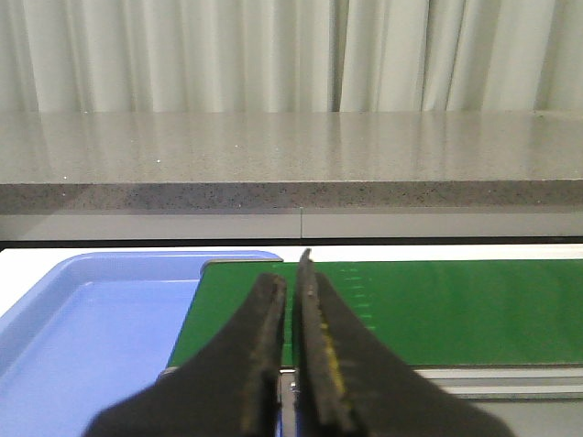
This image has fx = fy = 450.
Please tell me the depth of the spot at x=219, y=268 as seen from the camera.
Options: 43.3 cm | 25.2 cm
43.3 cm
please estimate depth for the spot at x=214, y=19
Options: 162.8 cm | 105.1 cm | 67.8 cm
105.1 cm
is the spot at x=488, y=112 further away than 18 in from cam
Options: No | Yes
Yes
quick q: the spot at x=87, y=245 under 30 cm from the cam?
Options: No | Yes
No
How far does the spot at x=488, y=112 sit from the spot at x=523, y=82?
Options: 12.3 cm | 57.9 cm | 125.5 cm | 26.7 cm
12.3 cm
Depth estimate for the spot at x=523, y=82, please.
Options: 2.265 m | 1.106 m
1.106 m
